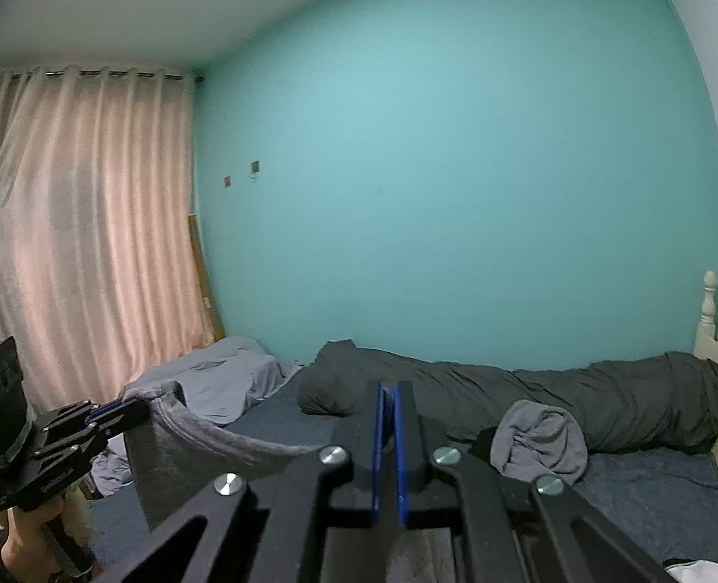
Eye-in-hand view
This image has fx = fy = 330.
farther target (the spot at (x=626, y=499), the spot at (x=275, y=413)) ... the spot at (x=275, y=413)
the dark grey rolled duvet at (x=631, y=399) to the spot at (x=509, y=492) straight line ... 118.1 cm
the dark grey rolled duvet at (x=631, y=399) vs the spot at (x=419, y=503) nearer ... the spot at (x=419, y=503)
the spot at (x=509, y=492) distance from lens ... 6.6 cm
the spot at (x=585, y=292) camera range ... 105.3 cm
farther item, the spot at (x=183, y=320) vs the spot at (x=563, y=399) ... the spot at (x=183, y=320)
the spot at (x=626, y=499) / the spot at (x=419, y=503) distance ... 105.9 cm
measured distance the spot at (x=183, y=320) to the spot at (x=563, y=399) ... 207.0 cm
